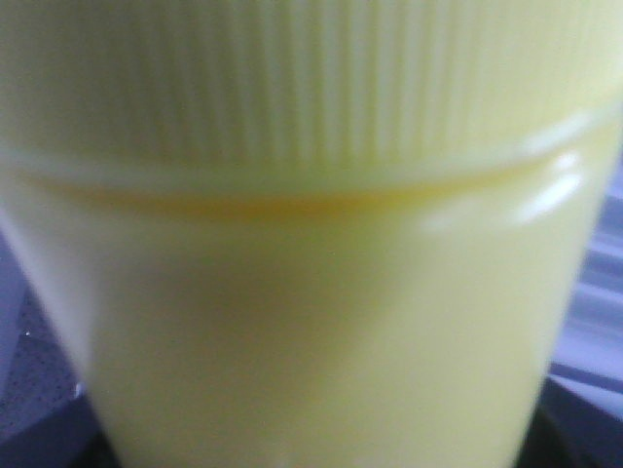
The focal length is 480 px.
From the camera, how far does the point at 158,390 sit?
6.0 centimetres

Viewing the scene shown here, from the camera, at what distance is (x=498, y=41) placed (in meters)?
0.08

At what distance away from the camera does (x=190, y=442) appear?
0.218 ft

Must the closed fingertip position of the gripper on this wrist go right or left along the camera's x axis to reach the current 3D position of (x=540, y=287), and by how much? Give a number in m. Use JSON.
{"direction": "right", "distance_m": 0.033}

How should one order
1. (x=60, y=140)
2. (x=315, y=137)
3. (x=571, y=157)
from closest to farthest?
1. (x=315, y=137)
2. (x=60, y=140)
3. (x=571, y=157)

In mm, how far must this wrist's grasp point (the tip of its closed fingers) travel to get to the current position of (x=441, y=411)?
56

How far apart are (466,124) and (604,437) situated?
55 millimetres

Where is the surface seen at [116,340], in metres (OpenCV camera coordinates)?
(-0.024, 0.015, 0.060)

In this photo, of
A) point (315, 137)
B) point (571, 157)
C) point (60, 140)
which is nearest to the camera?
point (315, 137)

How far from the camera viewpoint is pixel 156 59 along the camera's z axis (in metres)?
0.06

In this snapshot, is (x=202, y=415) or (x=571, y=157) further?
(x=571, y=157)

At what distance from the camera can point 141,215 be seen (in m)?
0.08

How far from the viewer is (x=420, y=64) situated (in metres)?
0.06

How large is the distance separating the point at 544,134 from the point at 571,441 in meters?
0.08

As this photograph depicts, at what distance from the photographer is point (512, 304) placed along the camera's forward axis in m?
0.07

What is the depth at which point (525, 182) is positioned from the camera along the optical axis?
0.349ft

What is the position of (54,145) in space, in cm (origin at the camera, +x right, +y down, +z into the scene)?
(-5.4, -1.6, 10.3)

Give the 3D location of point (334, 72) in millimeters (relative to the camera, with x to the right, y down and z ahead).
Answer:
(3, -17, 56)

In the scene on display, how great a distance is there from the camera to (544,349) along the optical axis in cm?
7.4

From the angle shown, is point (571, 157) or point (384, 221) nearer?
point (384, 221)

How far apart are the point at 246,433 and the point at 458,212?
48 millimetres

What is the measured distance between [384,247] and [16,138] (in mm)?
55

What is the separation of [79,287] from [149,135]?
33mm

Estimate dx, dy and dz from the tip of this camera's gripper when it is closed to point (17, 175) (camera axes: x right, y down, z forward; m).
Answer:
(-0.077, -0.044, 0.006)

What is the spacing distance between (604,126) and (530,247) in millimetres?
45

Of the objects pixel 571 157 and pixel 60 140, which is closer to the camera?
pixel 60 140
